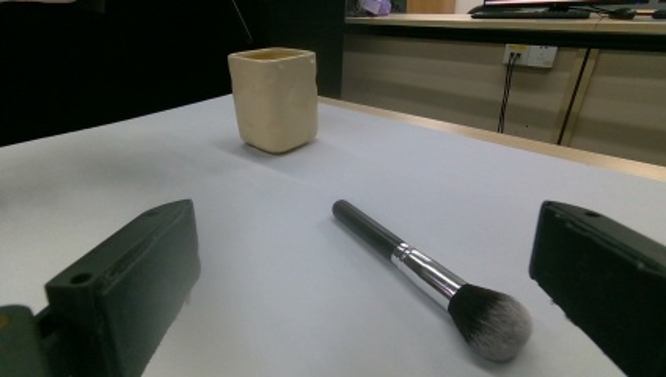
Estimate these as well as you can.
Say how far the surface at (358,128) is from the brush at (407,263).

29.5 centimetres

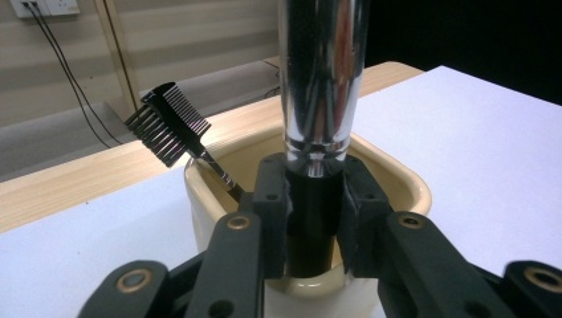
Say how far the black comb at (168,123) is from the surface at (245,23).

153.9 centimetres

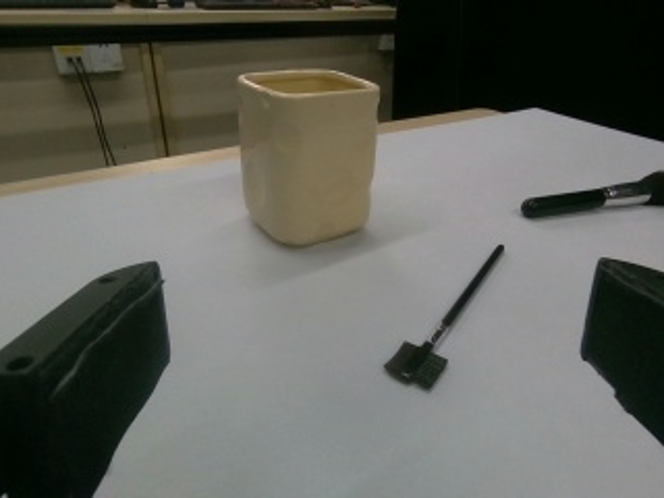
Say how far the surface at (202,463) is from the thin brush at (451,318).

15.3 centimetres

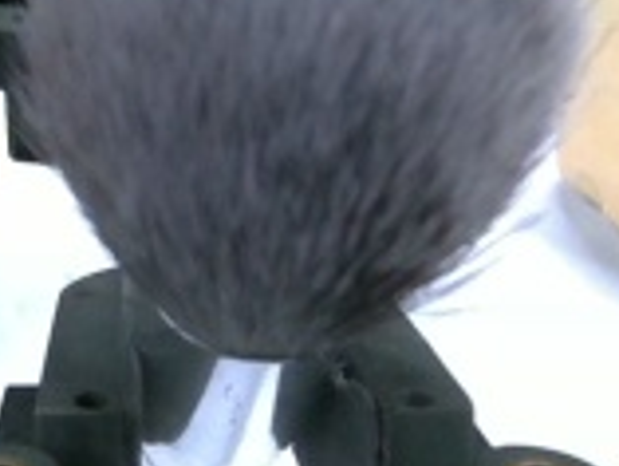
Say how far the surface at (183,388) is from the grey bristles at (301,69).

4.2 centimetres

